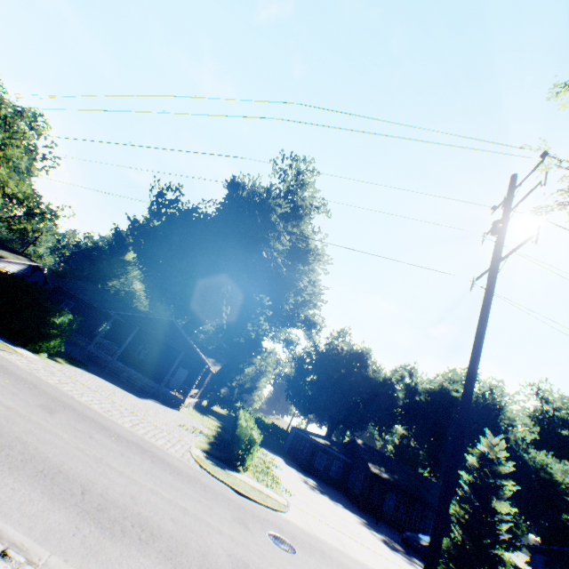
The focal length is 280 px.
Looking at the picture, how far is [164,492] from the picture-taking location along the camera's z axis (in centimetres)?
900

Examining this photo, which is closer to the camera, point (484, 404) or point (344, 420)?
point (484, 404)

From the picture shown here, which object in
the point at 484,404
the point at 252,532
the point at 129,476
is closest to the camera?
the point at 129,476

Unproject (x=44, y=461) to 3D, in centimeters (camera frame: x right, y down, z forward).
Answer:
(-599, 444, 712)

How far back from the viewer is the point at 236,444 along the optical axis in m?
16.5

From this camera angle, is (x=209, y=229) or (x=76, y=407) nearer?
(x=76, y=407)

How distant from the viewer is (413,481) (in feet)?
97.9

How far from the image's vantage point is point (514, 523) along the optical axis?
52.8 meters

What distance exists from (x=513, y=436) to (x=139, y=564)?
4525cm

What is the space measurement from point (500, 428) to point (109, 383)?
141 feet

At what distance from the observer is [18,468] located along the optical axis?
6.35 m

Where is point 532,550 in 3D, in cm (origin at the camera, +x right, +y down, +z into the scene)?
(3286, 3521, 3762)

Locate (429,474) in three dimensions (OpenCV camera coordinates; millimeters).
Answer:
(23072, 30128, 45156)

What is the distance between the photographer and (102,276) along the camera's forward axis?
44.8 meters

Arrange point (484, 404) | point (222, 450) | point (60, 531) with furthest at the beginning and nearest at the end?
1. point (484, 404)
2. point (222, 450)
3. point (60, 531)

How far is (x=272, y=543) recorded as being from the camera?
9633 millimetres

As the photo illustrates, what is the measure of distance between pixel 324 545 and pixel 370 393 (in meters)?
45.1

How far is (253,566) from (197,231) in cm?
2925

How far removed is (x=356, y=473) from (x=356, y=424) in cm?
2534

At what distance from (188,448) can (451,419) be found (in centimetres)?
3986

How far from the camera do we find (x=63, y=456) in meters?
7.83

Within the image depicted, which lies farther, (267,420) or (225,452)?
(267,420)

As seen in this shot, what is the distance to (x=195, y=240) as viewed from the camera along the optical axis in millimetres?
32875
